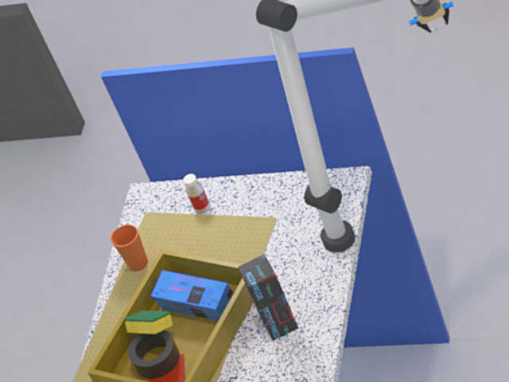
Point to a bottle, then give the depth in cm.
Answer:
(196, 194), 447.3 cm

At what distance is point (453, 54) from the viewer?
19.561 feet

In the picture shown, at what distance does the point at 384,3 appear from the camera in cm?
623.5

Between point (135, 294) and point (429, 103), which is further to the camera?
point (429, 103)

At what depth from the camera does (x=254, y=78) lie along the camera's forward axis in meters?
4.474

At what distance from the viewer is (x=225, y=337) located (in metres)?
4.174

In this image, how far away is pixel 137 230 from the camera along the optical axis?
4.388m

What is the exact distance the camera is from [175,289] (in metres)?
4.267

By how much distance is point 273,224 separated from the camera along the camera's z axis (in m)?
4.426

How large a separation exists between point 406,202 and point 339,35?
86.0cm

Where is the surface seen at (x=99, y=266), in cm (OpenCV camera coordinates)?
(-49.4, 24.0, 575.9)

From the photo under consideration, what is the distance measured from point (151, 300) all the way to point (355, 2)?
35.43 inches

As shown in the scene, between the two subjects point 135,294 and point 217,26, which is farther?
point 217,26

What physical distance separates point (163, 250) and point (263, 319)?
1.239ft

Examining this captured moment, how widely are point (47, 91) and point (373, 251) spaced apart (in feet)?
5.349

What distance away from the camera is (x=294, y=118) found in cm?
404.0

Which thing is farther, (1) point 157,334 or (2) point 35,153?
(2) point 35,153

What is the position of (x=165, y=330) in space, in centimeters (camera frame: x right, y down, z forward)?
(-20.9, 32.6, 421.4)
